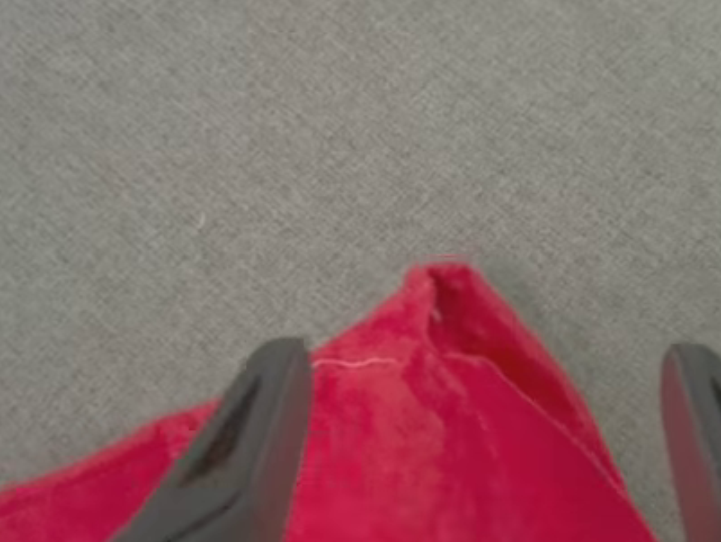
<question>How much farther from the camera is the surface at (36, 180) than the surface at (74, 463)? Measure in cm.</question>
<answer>by 4.3 cm</answer>
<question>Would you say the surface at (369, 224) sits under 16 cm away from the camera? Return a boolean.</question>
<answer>false</answer>
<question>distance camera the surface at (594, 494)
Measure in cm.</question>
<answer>Estimated at 16.9 cm.</answer>
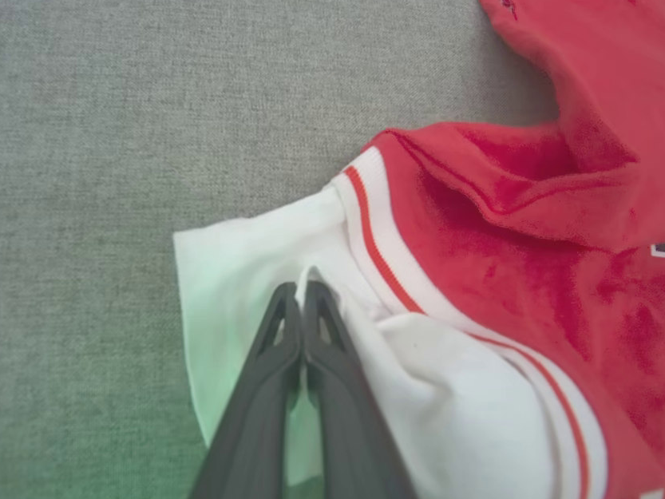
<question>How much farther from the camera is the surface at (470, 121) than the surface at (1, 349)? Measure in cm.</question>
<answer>by 6.2 cm</answer>
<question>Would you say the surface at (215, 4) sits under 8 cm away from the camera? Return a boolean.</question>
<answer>false</answer>
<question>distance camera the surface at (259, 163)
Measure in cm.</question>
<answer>Estimated at 12.8 cm.</answer>
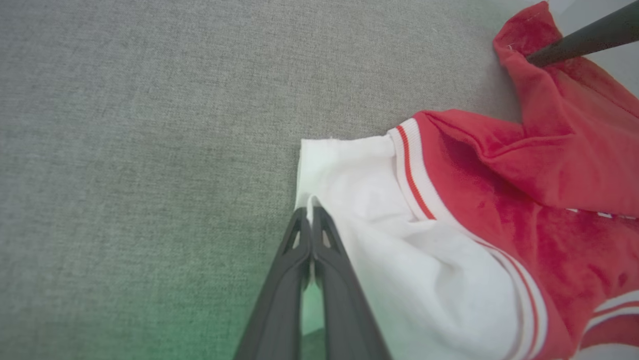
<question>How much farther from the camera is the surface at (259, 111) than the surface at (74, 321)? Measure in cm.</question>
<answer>by 4.3 cm</answer>
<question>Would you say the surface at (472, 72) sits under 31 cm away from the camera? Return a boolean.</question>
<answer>true</answer>
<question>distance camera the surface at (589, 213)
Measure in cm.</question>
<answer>Estimated at 14.6 cm.</answer>
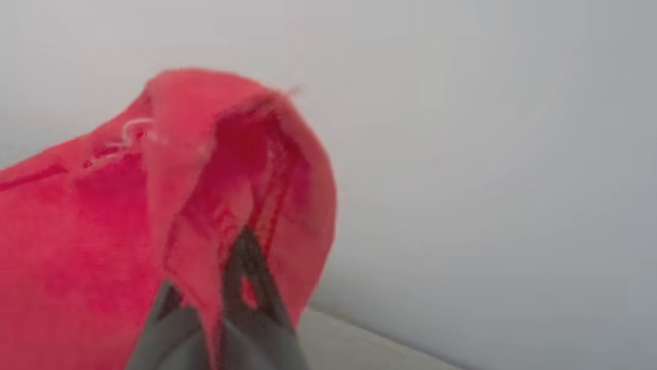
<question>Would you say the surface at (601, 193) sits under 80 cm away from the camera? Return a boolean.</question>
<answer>true</answer>
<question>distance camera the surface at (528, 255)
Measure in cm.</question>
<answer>Estimated at 47.6 cm.</answer>
